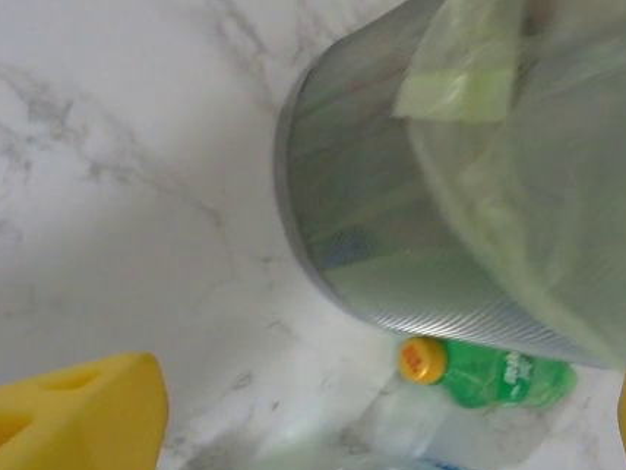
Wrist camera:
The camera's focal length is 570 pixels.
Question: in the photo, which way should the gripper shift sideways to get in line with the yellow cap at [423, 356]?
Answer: Right.

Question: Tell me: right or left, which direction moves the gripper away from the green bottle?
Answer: Left.

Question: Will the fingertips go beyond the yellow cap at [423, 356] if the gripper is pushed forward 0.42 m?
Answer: Yes.

